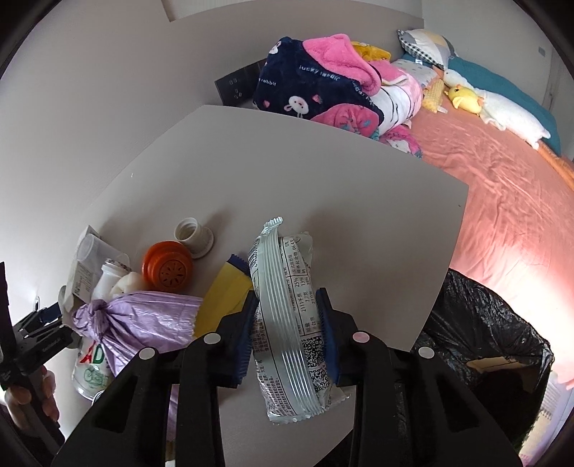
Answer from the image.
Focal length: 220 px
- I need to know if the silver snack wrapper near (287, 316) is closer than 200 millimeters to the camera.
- yep
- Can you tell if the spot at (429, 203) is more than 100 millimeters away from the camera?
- yep
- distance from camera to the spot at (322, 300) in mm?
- 105 millimeters
